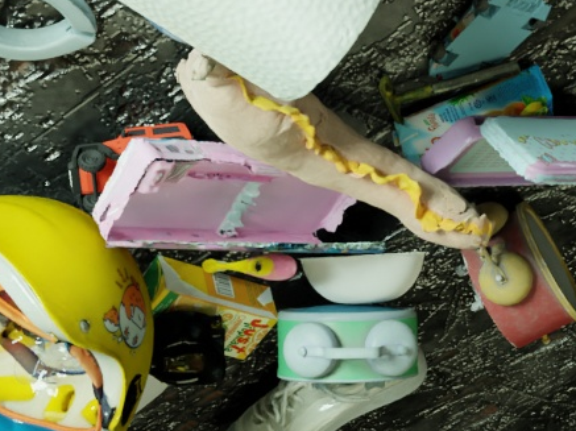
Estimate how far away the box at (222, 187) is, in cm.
90.6
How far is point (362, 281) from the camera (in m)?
1.007
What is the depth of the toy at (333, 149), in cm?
85.7
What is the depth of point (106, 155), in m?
0.882
